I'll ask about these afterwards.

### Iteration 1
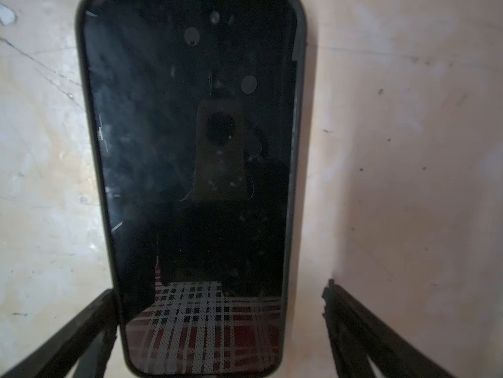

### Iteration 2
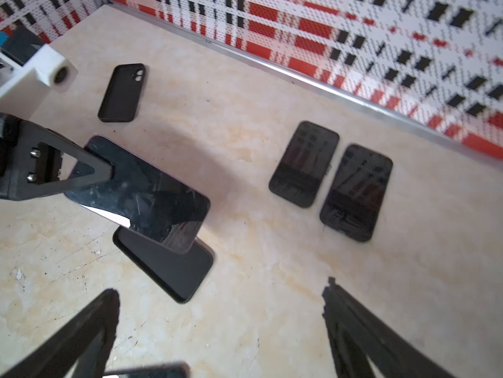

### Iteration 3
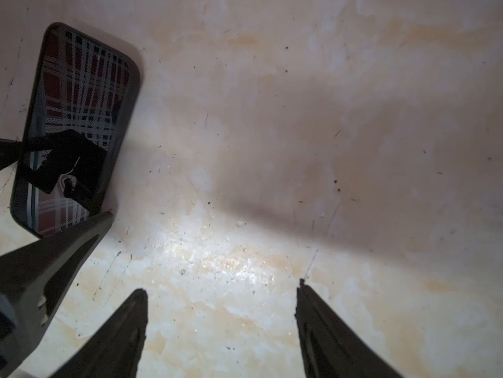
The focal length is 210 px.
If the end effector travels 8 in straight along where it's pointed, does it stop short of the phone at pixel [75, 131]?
No
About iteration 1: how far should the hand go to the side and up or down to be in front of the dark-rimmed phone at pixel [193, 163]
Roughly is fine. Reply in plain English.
To face the dark-rimmed phone at pixel [193, 163] head-on, the hand should translate 0 in to the left and 2 in up.
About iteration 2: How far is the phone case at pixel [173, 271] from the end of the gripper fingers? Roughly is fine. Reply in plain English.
The phone case at pixel [173, 271] sits 9 in from the gripper's fingertips.
